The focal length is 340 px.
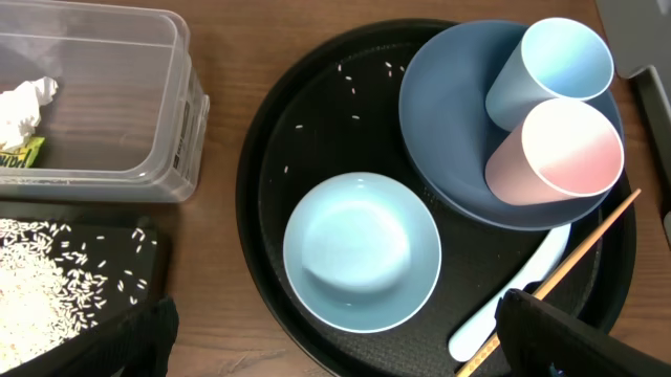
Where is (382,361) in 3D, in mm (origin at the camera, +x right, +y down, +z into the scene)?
(36, 141, 276)

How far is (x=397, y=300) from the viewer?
268 millimetres

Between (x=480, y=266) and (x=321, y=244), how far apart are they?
5.66 inches

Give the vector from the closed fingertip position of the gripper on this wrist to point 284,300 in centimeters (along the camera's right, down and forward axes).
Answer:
(-4.3, 5.8, 18.4)

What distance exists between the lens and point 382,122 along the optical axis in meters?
0.34

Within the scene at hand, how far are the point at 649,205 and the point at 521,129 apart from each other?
8.01 inches

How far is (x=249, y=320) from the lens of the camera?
0.925ft

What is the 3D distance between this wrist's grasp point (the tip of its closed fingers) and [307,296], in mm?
162

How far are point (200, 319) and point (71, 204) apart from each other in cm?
15.4

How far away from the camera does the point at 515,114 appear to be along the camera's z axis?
30.4 centimetres

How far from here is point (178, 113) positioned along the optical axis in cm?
24.3

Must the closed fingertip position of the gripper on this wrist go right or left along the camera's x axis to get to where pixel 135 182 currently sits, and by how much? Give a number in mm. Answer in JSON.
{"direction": "left", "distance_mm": 128}

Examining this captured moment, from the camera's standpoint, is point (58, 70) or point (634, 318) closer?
point (634, 318)

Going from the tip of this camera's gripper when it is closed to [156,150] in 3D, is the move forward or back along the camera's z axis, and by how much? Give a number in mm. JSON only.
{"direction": "forward", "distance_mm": 121}

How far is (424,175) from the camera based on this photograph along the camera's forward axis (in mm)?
278

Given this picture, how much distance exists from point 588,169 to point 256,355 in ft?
0.97

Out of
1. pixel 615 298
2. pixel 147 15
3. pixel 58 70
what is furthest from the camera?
pixel 58 70

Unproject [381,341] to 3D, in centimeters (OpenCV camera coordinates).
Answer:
(3.6, 12.7, 28.1)

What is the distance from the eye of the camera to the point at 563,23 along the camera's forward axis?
0.903 feet

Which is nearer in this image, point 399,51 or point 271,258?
point 271,258

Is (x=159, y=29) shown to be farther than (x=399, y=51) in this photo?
No

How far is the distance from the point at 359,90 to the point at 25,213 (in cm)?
31.6

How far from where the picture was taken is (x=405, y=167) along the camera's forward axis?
32.6 centimetres

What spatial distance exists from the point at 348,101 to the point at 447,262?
180 mm

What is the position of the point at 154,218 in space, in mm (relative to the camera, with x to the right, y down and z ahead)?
(-163, 26, 300)

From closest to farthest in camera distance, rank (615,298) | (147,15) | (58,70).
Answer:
(147,15), (615,298), (58,70)

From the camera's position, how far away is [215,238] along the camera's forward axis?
0.30 m
